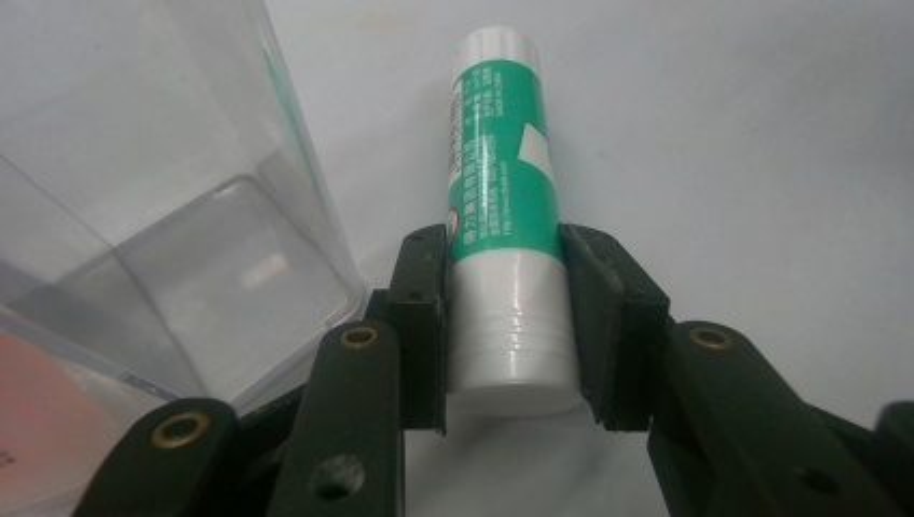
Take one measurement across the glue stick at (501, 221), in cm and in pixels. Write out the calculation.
True span ≈ 2.1 cm
Opposite edges: (449, 221), (557, 221)
Apparent span = 557 - 449 = 108 px
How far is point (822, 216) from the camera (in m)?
0.12
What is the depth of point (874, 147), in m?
0.14
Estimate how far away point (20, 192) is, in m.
0.13
